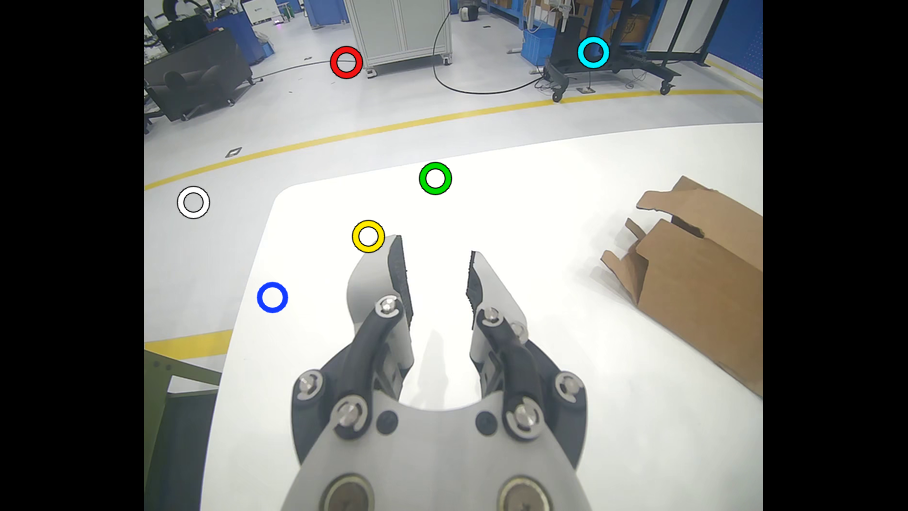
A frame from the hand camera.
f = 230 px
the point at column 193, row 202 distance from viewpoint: 1.54 meters.
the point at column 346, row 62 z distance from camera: 3.03 meters.
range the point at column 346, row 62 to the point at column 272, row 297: 4.05 meters.
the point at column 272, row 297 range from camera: 0.25 meters.
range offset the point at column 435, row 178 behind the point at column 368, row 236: 0.05 meters.
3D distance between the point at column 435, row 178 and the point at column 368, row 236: 0.14 meters.
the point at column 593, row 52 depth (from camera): 1.95 meters.
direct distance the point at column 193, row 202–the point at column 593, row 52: 3.52 meters.
